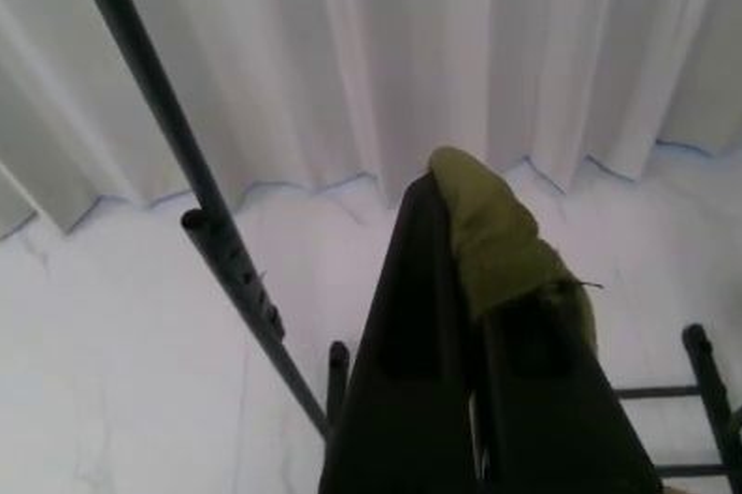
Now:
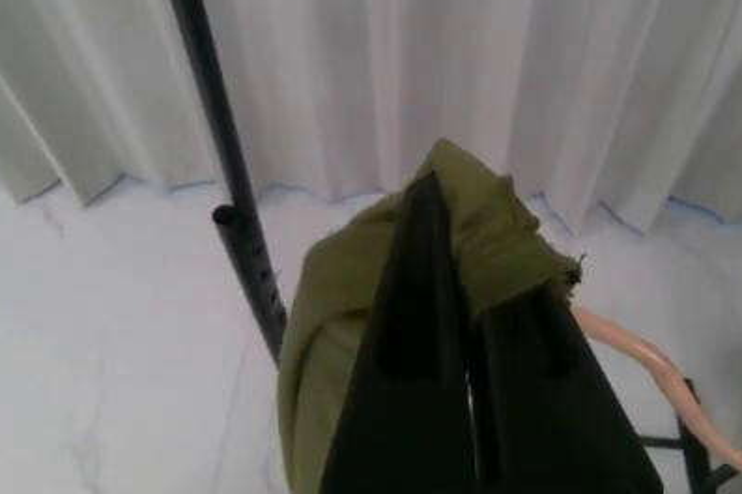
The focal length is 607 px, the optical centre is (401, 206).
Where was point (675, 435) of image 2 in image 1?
[692, 381]
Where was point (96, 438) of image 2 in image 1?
[108, 466]
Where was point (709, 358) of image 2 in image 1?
[716, 300]
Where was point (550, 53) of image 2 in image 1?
[516, 11]
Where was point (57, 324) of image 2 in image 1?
[53, 356]
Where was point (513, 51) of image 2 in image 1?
[477, 14]
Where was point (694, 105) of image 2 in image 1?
[669, 46]
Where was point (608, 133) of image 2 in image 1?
[586, 86]
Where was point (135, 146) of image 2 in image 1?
[107, 165]
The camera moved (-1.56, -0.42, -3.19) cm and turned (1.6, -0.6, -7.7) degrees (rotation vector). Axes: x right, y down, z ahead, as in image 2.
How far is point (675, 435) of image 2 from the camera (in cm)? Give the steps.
Same point in image 1: (692, 381)
Lens distortion: small
Corrected for the turn = (692, 381) rotated by (-1.6, 0.6, 7.7) degrees = (675, 439)
Parallax in y = 439 - 435 = 4 px, too small to triangulate
Depth ≈ 118.4 cm
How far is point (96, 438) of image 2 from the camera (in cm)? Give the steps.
Same point in image 1: (108, 466)
Lens distortion: small
Corrected for the turn = (108, 466) rotated by (-1.6, 0.6, 7.7) degrees = (79, 443)
Parallax in x = 79 - 96 = -17 px
Pixels from centre = 79 - 401 = -322 px
Depth = (focal length · move right - pixels from centre · move ahead) / parallax = (607 · (-1.56) - (-322) · (-3.19)) / (-17) = (-946.92 - 1027.18) / (-17) = -1974.1 / (-17) = 116.1 cm
